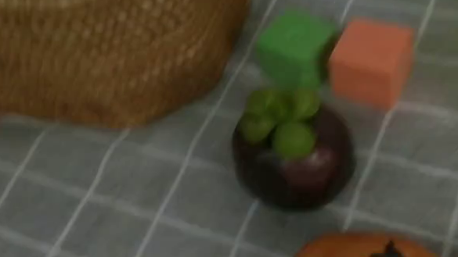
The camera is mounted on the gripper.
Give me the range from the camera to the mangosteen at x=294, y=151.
36.0 cm

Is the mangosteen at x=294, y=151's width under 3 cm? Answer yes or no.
no

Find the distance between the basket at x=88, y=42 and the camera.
36.3 cm

